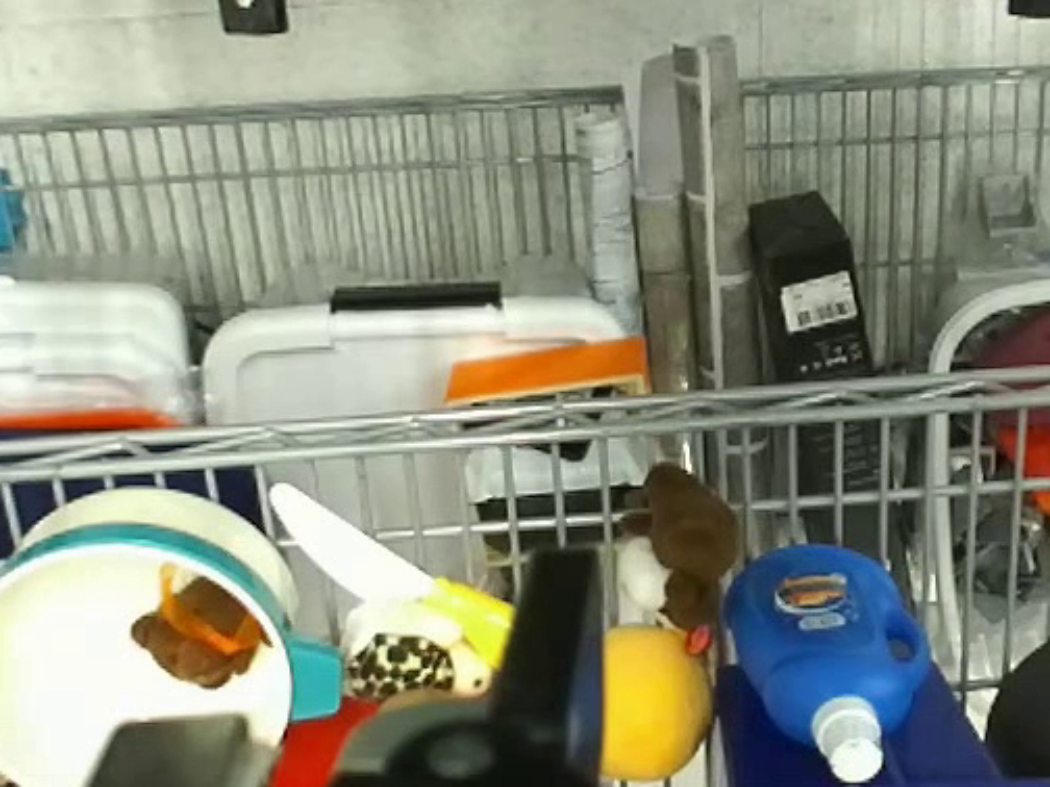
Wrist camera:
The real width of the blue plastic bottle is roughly 2.7 in.
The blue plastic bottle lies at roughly 23.5 in from the camera.
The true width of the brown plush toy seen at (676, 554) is 1.8 in.
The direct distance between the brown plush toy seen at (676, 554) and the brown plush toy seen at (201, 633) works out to 7.6 in.
